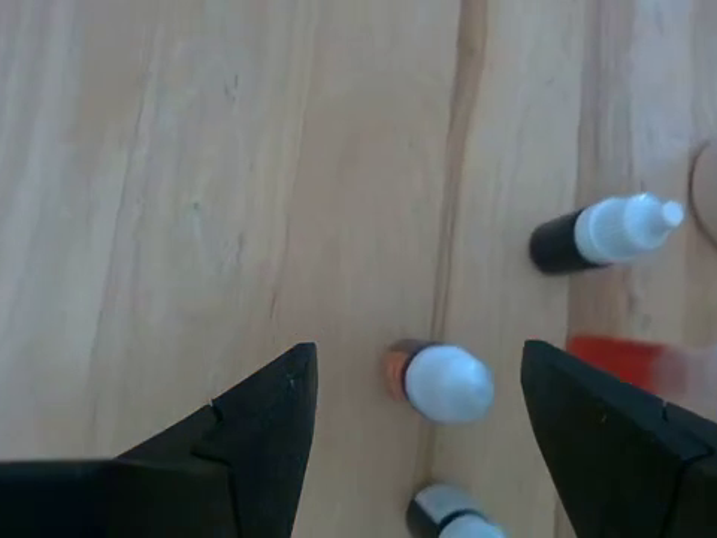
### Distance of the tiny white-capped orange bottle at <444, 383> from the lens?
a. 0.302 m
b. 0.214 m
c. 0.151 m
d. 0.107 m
d

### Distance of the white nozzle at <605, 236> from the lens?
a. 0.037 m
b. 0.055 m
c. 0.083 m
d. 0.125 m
d

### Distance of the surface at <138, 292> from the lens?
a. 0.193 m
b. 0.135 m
b

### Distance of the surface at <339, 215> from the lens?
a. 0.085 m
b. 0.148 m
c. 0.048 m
b

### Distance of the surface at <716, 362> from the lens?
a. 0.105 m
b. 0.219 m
a

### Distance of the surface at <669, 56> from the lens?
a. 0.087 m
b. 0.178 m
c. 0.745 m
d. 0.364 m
b

